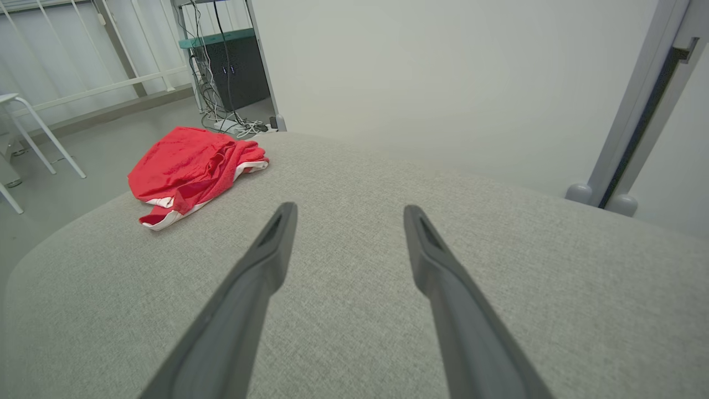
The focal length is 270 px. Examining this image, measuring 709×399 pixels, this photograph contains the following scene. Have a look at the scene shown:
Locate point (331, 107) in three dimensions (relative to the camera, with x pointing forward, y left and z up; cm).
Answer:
(87.8, 7.2, 28.2)

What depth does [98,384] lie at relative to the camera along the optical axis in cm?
18.4

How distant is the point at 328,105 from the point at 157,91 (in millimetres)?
2886

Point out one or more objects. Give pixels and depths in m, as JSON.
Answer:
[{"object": "garment", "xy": [191, 167], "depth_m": 0.395}]

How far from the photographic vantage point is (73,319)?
0.754ft

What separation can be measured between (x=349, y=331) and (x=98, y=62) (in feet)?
11.63

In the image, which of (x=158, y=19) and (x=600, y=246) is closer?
(x=600, y=246)

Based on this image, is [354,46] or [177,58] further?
[177,58]

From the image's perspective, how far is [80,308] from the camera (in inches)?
9.37

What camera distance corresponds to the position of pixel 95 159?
5.813ft

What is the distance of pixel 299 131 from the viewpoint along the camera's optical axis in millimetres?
1056

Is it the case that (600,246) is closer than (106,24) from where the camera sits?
Yes

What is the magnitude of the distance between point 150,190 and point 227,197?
12.5cm

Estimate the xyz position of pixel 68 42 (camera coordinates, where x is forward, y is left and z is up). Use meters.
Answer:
(2.254, 2.533, 1.348)

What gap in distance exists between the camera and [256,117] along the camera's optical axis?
82.00 inches

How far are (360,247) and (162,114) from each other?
2.96m

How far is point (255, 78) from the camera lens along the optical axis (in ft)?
7.16

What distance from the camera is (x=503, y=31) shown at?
486mm
